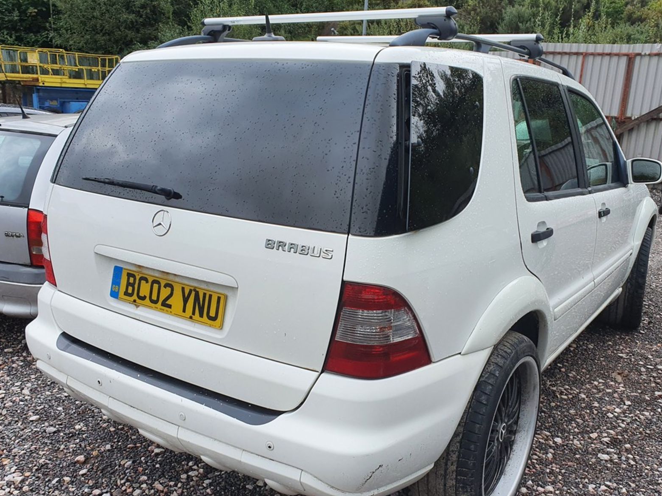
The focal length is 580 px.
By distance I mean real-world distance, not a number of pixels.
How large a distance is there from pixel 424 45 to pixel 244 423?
143 centimetres

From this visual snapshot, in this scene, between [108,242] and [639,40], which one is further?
[639,40]

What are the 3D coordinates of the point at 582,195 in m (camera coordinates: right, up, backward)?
(1.27, 0.27, -2.93)

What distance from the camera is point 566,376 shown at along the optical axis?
3.65m

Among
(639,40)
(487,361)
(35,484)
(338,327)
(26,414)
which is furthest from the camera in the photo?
(639,40)

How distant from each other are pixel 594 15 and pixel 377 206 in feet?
103

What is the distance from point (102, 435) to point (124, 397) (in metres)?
1.04

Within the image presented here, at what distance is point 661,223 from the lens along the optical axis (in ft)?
29.0

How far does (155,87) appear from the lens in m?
2.19

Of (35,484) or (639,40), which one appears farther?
(639,40)

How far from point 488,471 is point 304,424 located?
98 cm

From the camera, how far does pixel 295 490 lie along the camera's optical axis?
1.75 metres

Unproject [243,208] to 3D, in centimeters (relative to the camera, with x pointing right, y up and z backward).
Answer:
(-28, 12, -181)

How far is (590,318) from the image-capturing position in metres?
3.40

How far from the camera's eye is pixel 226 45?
85.7 inches

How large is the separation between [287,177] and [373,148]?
0.28m

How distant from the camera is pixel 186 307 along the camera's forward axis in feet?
6.34

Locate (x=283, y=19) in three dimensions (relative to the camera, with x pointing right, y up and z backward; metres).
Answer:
(-0.22, 1.06, -2.71)

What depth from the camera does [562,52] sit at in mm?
13491

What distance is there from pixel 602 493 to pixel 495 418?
738mm

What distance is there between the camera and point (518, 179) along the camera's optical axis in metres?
2.26

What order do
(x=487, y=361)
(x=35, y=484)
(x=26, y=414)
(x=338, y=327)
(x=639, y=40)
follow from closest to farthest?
(x=338, y=327)
(x=487, y=361)
(x=35, y=484)
(x=26, y=414)
(x=639, y=40)

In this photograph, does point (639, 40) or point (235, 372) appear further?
point (639, 40)
